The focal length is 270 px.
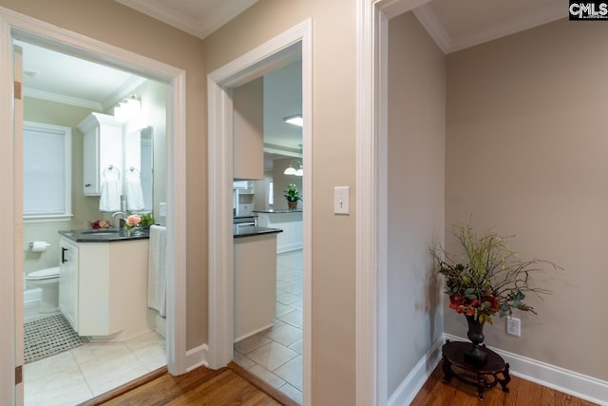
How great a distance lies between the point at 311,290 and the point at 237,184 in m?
7.53

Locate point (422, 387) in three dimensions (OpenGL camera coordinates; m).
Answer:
(0.78, -1.22, -1.79)

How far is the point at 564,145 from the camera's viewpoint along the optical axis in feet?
5.76

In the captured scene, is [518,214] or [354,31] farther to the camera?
[518,214]

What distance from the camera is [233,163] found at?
6.86ft

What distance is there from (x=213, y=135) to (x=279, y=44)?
2.58 feet

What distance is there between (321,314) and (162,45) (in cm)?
198

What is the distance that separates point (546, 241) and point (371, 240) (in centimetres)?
149

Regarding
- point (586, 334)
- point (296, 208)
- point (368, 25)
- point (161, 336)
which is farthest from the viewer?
point (296, 208)

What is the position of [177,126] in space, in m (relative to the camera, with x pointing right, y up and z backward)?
(-0.88, 0.53, -1.87)

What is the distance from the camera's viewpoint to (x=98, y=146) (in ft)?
10.2

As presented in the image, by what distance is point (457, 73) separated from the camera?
2146mm

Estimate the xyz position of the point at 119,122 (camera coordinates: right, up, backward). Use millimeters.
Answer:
(-2148, 939, -3146)

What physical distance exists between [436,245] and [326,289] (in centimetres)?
119

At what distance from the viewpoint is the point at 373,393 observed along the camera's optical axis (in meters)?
1.19

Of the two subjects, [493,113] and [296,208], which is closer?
[493,113]

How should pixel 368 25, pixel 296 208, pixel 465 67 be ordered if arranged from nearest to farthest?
1. pixel 368 25
2. pixel 465 67
3. pixel 296 208

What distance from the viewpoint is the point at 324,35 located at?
1.32 metres

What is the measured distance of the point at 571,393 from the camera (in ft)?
5.63

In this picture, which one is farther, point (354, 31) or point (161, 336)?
point (161, 336)

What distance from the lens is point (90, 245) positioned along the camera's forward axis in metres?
2.30

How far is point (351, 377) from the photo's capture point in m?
1.25

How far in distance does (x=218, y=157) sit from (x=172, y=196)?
1.38 ft
